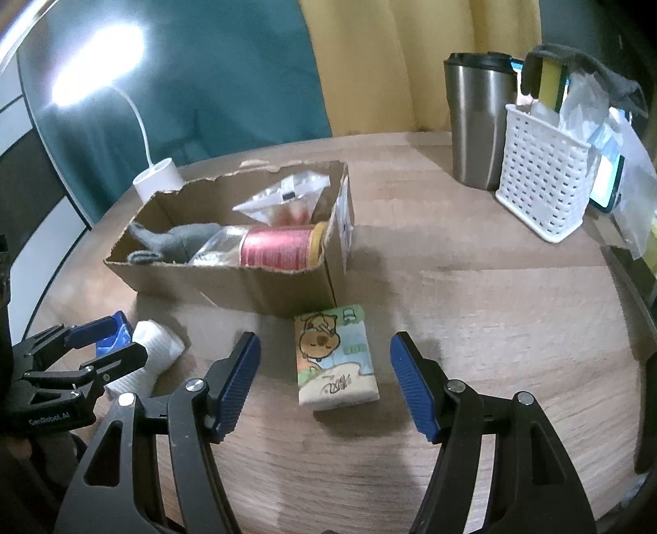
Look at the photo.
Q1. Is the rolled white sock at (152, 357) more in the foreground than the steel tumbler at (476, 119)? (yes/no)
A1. yes

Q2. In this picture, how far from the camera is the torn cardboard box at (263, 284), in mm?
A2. I'd estimate 157 mm.

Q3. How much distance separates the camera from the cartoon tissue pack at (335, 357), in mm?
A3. Around 144 mm.

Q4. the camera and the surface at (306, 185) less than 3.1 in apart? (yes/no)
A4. no

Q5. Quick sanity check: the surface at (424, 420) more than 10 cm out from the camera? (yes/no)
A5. no

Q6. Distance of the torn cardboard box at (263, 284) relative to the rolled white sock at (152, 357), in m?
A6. Somewhere around 0.123 m.

